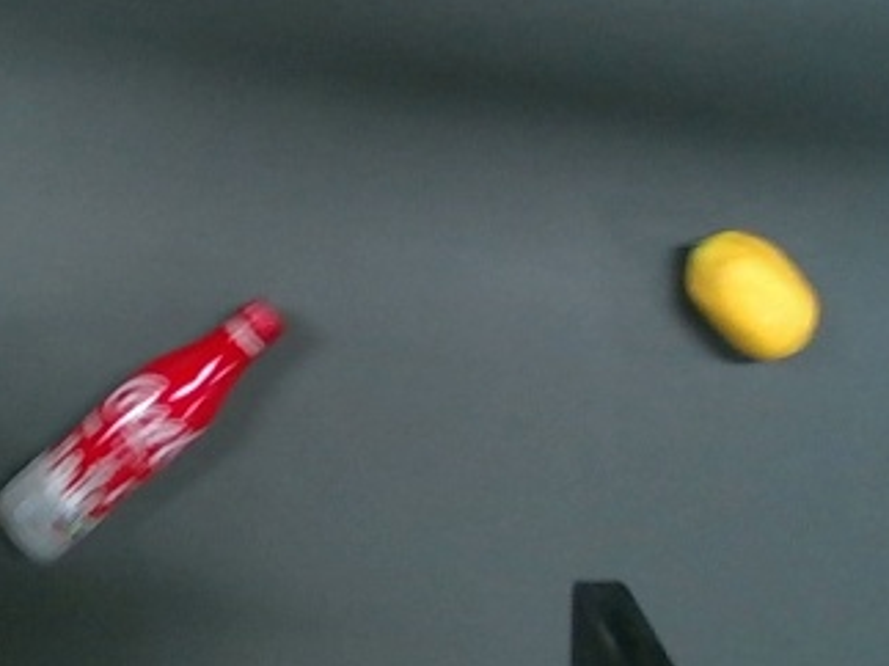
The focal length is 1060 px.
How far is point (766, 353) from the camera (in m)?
0.623
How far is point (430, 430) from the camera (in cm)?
64.7
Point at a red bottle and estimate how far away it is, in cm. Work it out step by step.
Pixel: (136, 436)
Edge pixels: (9, 540), (277, 311)
Apparent size = sqrt((277 - 9)**2 + (540 - 311)**2) = 353 px
Physical size ~ 20.4 cm
Depth = focal length * physical size / apparent size = 1060 * 20.4 / 353 = 61.3 cm
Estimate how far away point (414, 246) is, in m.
0.653
